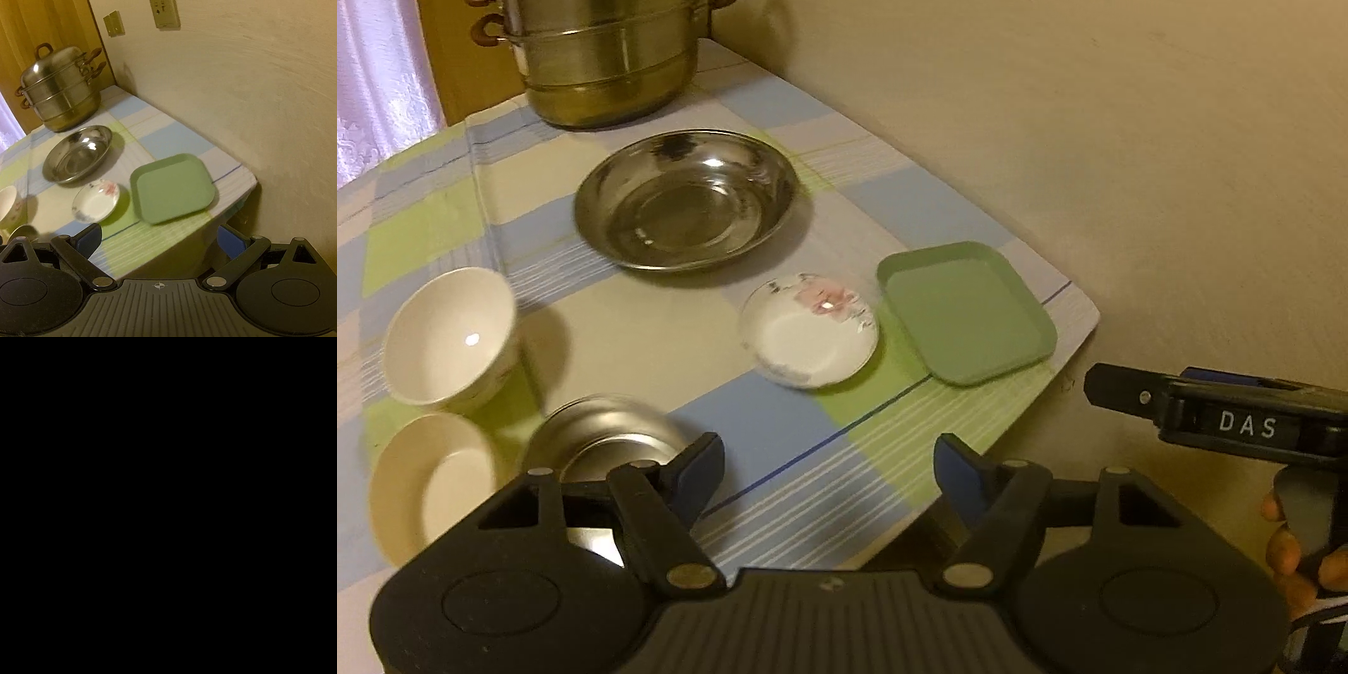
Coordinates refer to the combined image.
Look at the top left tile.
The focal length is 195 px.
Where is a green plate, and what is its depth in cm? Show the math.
Position in the image: (173, 188)
Endpoints: (132, 201), (210, 176)
Span in the image = sqrt((210 - 132)**2 + (201 - 176)**2) = 82 px
True span ~ 15.1 cm
Depth = focal length * true span / span in the image = 195 * 15.1 / 82 = 35.9 cm
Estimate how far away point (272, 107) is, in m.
0.23
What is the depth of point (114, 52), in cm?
66.2
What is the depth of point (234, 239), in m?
0.10
